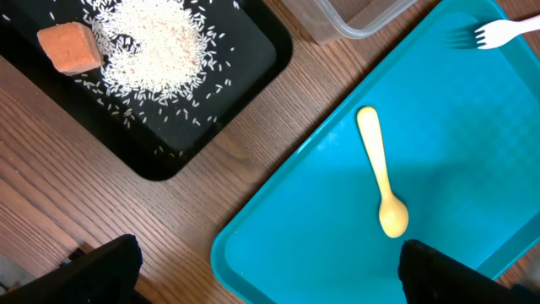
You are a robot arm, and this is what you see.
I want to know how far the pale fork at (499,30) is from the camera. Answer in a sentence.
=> The distance between the lens and the pale fork at (499,30) is 27.1 centimeters.
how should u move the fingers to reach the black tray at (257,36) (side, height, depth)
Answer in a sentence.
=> The arm brings its fingertips to the black tray at (257,36) by translating the gripper 1.3 centimeters to the left, 5.6 centimeters up and 22.3 centimeters forward.
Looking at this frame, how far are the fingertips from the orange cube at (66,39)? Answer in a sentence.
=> From the end effector fingertips to the orange cube at (66,39) it is 25.8 centimeters.
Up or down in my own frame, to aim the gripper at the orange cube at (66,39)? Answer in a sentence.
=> For pointing at the orange cube at (66,39), the required vertical shift in the gripper frame is up.
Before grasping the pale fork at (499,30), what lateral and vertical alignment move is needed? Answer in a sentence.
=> To aim the arm at the pale fork at (499,30), jog it 22.9 centimeters to the right and 6.2 centimeters up.
